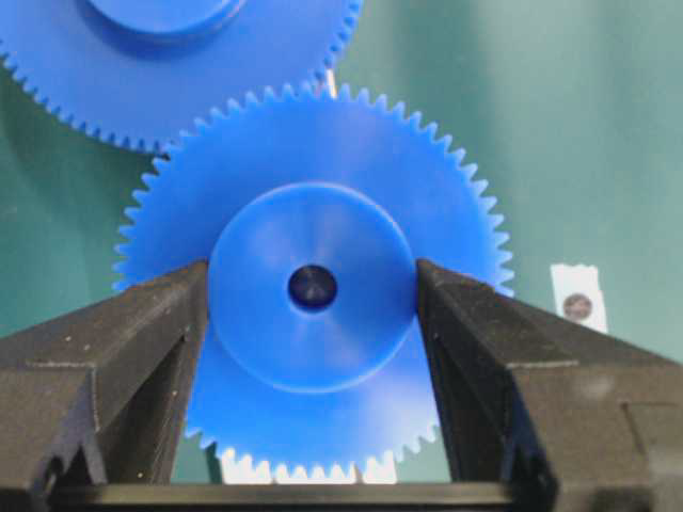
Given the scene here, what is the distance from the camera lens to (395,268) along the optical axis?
158mm

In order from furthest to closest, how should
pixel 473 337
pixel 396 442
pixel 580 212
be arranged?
pixel 580 212 → pixel 396 442 → pixel 473 337

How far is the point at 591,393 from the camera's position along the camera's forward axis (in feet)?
0.297

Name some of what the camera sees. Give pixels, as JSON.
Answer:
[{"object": "small gear", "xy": [315, 289]}]

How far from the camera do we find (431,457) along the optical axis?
0.249m

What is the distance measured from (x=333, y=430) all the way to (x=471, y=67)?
0.439ft

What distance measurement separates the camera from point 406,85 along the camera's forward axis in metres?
0.237

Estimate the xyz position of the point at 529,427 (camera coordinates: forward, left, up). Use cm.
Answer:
(8.8, -2.6, -2.3)

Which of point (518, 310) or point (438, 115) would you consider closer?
point (518, 310)

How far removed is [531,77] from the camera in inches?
9.09

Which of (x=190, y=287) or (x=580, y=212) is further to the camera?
(x=580, y=212)

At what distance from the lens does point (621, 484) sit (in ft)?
0.247

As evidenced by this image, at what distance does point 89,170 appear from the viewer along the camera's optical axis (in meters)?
0.248

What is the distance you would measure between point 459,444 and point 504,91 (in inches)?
5.58

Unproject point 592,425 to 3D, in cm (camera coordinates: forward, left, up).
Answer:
(8.8, -3.4, -2.3)

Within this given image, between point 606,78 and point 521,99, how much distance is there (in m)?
0.028

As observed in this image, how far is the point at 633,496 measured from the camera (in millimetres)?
75

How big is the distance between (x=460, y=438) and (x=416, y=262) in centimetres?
4.8
